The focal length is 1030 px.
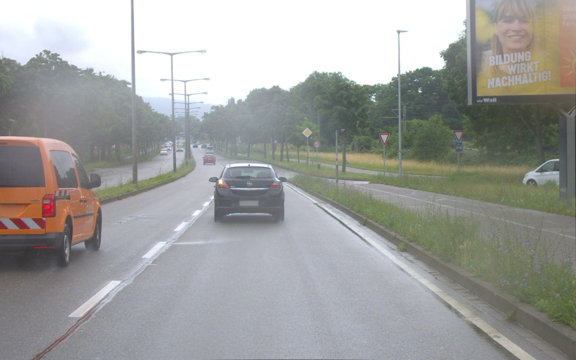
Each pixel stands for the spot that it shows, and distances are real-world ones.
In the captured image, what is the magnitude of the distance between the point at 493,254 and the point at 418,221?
5.17 metres

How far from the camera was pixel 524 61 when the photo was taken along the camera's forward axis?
25.5m

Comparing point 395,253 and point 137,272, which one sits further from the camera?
point 395,253

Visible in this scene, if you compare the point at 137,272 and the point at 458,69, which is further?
the point at 458,69

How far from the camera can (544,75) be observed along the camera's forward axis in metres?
25.6

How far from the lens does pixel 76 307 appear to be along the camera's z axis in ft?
33.7

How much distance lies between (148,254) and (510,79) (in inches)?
510

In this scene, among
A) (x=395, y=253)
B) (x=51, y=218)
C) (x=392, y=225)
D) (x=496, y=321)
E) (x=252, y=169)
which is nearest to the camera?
(x=496, y=321)

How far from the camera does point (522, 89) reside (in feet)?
83.8

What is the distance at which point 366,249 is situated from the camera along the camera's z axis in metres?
16.9

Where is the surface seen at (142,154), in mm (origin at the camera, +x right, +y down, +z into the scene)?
(-7156, -1064, 51255)

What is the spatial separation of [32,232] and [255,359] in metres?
5.74

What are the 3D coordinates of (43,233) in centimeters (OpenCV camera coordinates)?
(-300, 71, 1275)

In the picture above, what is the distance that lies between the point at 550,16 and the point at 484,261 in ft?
47.3

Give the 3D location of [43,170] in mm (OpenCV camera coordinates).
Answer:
(-3038, -67, 12869)

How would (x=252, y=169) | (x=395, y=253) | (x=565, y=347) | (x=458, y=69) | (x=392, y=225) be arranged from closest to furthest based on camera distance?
(x=565, y=347) → (x=395, y=253) → (x=392, y=225) → (x=252, y=169) → (x=458, y=69)

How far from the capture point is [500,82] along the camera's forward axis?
2551 cm

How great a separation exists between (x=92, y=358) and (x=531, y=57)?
19876 millimetres

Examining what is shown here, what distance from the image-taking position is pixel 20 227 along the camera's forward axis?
41.4ft

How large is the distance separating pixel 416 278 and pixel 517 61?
14.1 m

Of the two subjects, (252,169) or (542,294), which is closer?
(542,294)

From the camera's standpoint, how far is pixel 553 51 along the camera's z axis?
1006 inches

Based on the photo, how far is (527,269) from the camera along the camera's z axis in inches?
428
